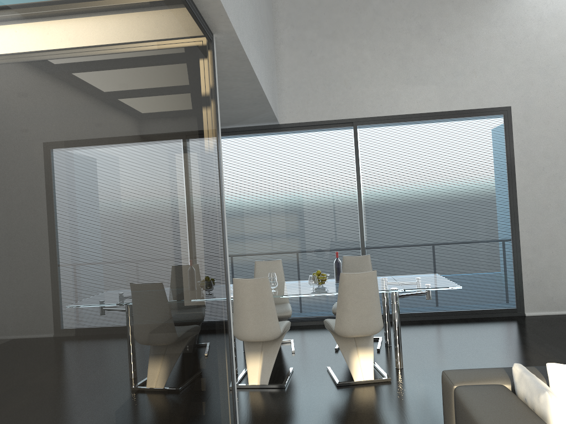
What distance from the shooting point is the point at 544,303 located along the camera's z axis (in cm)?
627

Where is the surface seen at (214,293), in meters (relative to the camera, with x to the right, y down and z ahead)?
(-0.39, 0.47, 2.83)

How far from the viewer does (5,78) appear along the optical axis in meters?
1.04

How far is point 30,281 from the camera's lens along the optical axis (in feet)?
3.53

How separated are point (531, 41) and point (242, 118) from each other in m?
3.84

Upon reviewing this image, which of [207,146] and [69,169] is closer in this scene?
[69,169]

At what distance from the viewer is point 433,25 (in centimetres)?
639

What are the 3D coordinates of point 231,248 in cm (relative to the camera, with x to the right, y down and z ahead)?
(-69, 49, 659)

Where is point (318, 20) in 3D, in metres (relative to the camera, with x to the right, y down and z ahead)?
(0.47, -2.55, 6.51)

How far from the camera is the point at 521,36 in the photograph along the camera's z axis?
630 centimetres

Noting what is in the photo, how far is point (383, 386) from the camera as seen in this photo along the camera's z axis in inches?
161

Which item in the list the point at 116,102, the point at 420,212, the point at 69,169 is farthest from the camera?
the point at 420,212

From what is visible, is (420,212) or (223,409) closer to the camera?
(223,409)

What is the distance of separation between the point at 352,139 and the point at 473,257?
2189 millimetres

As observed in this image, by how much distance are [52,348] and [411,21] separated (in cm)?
637

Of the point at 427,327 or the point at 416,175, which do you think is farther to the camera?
the point at 416,175

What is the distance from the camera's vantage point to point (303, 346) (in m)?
5.45

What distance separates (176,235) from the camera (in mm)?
2162

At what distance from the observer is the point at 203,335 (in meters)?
2.53

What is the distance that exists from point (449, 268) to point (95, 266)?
18.7ft

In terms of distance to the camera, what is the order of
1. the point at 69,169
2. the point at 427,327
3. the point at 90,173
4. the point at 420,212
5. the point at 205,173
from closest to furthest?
the point at 69,169 < the point at 90,173 < the point at 205,173 < the point at 427,327 < the point at 420,212

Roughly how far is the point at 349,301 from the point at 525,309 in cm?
337

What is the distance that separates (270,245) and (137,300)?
488 centimetres
